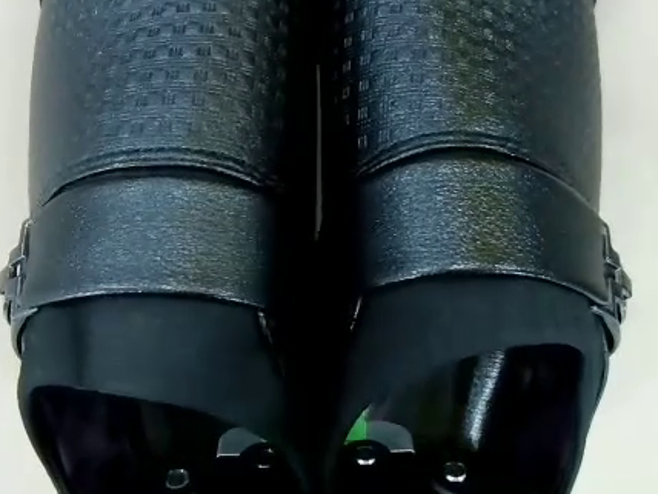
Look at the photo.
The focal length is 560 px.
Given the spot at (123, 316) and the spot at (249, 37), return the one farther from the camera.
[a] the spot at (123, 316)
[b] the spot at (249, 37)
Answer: b
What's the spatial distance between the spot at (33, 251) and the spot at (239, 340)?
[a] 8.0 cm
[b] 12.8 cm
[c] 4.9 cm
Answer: c
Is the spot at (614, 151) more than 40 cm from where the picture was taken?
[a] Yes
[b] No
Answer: b
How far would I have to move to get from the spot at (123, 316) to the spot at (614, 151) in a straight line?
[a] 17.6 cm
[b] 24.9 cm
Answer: a
